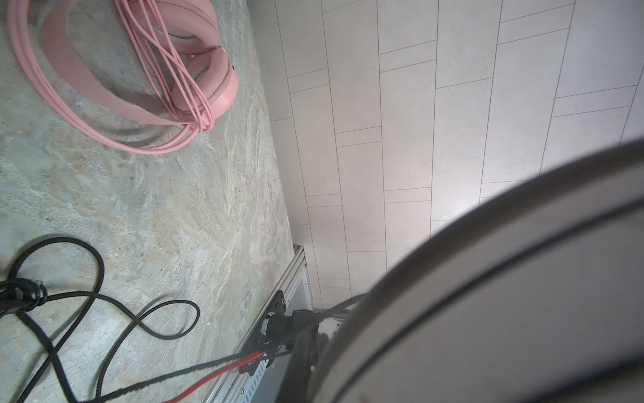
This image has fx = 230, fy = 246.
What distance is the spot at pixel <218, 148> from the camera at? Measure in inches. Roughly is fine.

Approximately 17 inches.

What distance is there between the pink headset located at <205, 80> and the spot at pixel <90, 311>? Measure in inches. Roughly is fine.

It comes to 12 inches.

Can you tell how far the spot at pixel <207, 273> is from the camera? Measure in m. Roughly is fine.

The depth is 0.40 meters.

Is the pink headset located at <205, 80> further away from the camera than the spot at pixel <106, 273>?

yes

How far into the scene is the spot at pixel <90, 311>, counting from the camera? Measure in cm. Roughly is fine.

It's 24 centimeters away.

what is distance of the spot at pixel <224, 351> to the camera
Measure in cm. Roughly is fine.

Depth: 44 centimeters.

